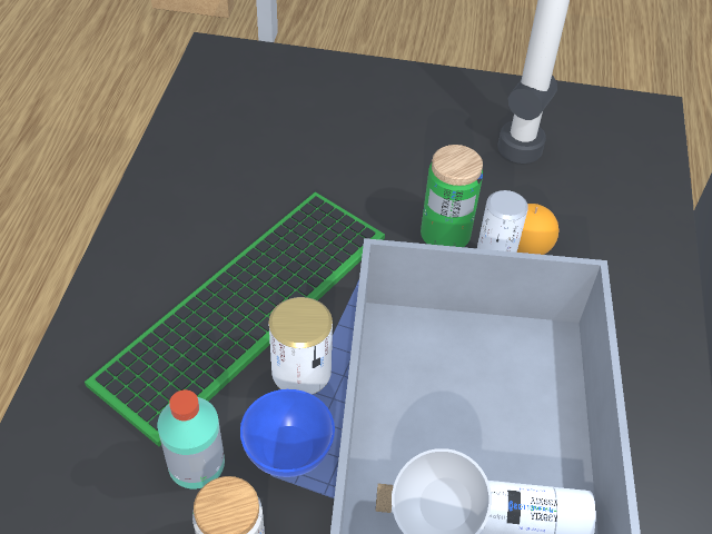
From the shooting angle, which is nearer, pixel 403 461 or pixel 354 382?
pixel 354 382

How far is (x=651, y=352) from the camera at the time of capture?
3.823 feet

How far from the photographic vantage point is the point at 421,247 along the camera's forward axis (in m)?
1.104

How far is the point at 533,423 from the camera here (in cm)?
108.2

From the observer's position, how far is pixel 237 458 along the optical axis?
104.3 cm

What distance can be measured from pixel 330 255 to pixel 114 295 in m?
0.297

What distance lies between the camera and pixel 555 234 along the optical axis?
1226mm

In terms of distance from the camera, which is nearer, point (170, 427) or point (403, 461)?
point (170, 427)

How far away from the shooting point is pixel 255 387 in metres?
1.108

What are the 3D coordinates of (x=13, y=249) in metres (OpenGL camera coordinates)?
(-0.896, 0.045, -2.335)

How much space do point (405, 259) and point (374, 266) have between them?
42mm

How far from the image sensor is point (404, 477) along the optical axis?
950 millimetres

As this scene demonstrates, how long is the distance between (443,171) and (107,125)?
1.757 metres

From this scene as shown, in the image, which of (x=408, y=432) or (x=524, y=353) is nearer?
(x=408, y=432)

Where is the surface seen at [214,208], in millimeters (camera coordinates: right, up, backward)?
(-207, 85, -1304)

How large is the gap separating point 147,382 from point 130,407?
0.130 ft

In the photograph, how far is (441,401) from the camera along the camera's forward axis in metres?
1.098
